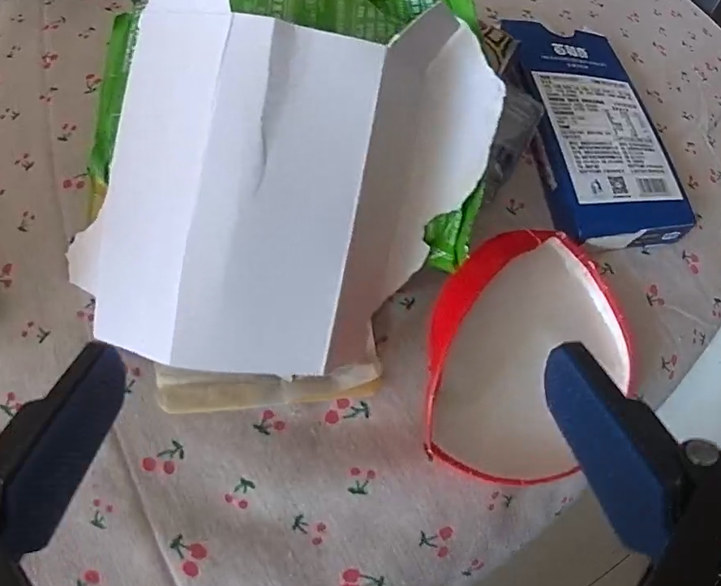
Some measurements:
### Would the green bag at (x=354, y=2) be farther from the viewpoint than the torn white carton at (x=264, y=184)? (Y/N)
Y

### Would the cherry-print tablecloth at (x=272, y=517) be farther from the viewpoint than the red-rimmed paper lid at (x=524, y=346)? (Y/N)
N

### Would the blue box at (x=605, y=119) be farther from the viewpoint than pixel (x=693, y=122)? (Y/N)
N

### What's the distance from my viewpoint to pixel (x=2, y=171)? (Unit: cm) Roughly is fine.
roughly 22 cm

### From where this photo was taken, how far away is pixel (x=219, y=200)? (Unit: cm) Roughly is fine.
roughly 16 cm

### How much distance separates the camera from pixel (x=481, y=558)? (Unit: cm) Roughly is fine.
roughly 19 cm

